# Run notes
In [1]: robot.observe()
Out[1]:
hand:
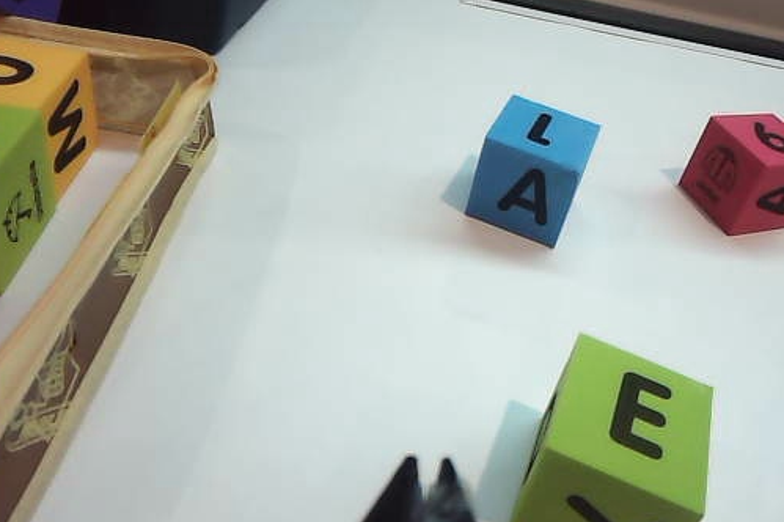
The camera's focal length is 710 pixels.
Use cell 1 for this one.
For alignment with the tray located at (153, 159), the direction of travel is left.
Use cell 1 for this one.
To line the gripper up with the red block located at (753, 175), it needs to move fifteen centimetres right.
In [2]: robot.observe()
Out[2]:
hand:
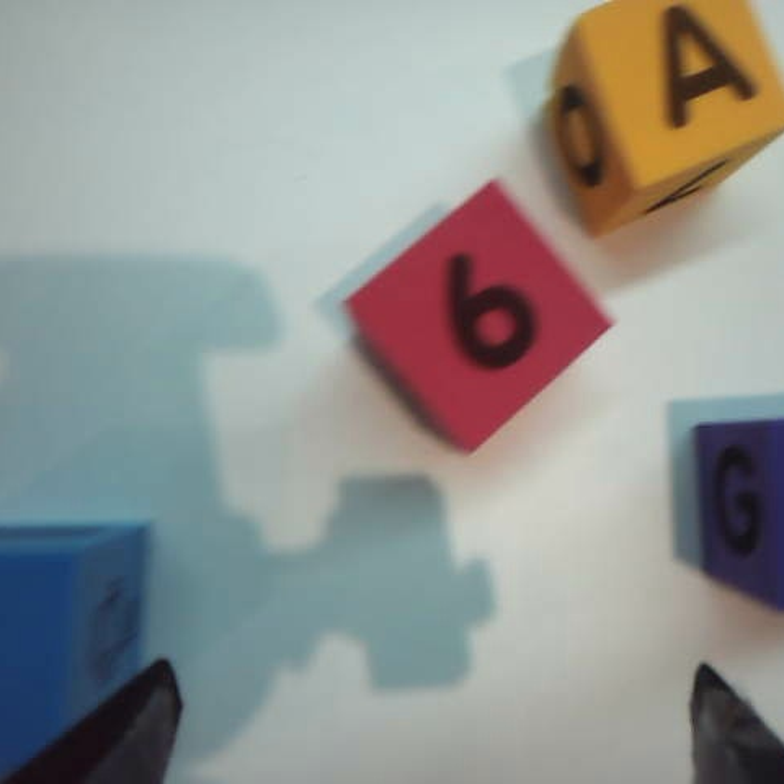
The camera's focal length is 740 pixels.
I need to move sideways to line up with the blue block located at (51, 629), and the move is nine centimetres left.
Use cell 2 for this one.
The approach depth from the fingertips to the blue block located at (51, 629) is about six centimetres.
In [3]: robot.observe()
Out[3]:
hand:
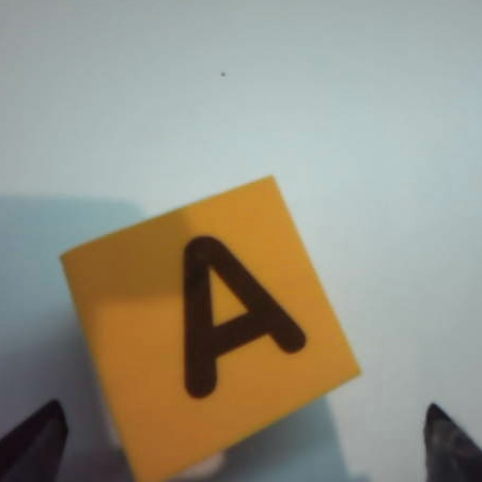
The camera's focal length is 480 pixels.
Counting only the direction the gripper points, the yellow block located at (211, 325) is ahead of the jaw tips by one centimetre.
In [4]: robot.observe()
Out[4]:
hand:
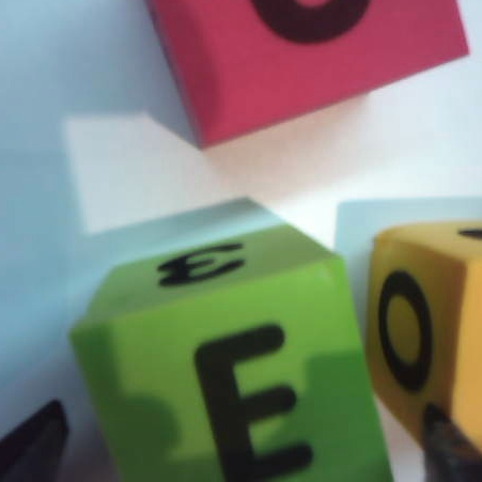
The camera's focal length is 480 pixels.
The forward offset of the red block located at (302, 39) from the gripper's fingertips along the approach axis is two centimetres.
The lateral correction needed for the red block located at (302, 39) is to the right.
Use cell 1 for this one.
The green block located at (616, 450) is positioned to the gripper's right.
